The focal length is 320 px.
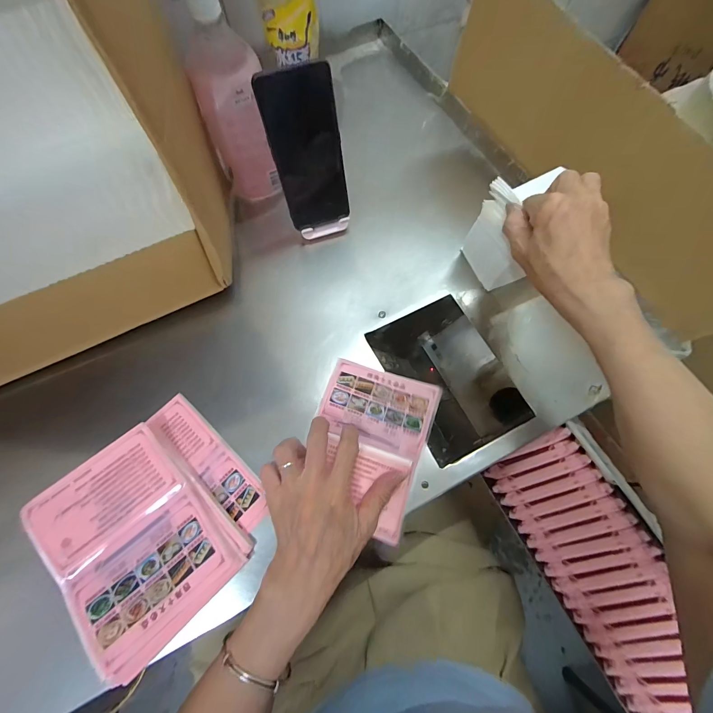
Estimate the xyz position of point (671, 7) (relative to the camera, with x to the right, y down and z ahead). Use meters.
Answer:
(0.718, -0.795, 0.739)

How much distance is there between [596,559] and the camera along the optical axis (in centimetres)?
36.7

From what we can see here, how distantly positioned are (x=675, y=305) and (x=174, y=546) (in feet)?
1.80

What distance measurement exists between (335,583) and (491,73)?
0.60 meters

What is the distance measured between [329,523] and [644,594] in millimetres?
346

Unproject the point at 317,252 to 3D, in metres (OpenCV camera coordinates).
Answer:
(-0.054, -0.146, 0.452)

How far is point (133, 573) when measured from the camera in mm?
286

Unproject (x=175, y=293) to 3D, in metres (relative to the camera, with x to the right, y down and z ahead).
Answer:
(-0.239, -0.083, 0.429)

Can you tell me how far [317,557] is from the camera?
26.8 cm

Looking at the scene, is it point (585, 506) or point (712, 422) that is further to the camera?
point (585, 506)

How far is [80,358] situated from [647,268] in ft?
2.12

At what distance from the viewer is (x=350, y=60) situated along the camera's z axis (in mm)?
563

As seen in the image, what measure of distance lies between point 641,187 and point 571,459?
0.30 meters

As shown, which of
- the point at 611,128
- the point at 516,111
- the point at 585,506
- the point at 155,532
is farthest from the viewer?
the point at 516,111

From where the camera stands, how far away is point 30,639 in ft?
2.20

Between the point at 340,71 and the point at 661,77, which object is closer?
the point at 340,71

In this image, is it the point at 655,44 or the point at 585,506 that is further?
the point at 655,44

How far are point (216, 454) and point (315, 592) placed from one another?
0.16 metres

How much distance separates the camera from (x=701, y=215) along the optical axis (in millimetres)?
296

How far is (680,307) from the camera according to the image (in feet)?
1.10

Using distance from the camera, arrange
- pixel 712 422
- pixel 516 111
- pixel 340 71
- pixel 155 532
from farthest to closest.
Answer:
pixel 340 71 → pixel 516 111 → pixel 155 532 → pixel 712 422

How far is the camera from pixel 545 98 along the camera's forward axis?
376 mm

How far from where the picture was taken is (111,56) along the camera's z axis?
19.9 cm
